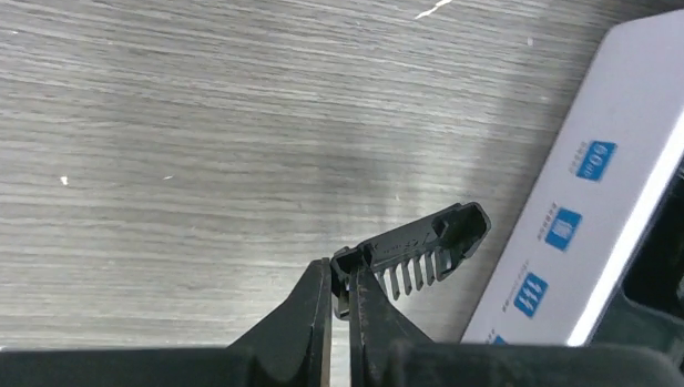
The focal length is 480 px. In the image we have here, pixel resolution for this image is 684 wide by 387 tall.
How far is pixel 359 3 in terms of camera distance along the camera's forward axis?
18.6 cm

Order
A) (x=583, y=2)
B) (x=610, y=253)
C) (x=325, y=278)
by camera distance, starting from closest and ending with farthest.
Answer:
(x=325, y=278)
(x=610, y=253)
(x=583, y=2)

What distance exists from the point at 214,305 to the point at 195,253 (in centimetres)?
2.4

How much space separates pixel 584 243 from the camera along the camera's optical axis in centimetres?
17.3

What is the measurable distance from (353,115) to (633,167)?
0.339 ft

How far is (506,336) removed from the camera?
195 millimetres

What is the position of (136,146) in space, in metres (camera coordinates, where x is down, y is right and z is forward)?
(-0.017, -0.076, 0.180)

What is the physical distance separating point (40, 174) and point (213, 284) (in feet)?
0.247

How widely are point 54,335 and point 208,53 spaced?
0.126 m

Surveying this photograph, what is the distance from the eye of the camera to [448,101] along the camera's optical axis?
201 mm

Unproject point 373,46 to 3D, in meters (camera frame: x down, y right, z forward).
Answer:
(-0.058, 0.012, 0.190)

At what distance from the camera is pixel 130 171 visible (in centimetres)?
18.1

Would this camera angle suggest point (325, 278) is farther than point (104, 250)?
No

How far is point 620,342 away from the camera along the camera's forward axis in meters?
0.177

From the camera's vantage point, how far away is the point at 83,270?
185 millimetres

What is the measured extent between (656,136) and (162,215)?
0.589 ft

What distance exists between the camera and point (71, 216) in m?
0.180

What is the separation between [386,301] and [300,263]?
3.90 inches

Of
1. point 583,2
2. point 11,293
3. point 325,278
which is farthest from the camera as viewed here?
point 583,2

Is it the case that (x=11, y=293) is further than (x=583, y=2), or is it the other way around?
(x=583, y=2)

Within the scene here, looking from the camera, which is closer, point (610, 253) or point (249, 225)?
point (610, 253)

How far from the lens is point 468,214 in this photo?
145 millimetres

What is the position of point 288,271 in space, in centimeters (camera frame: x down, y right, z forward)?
(3.3, -2.2, 20.2)
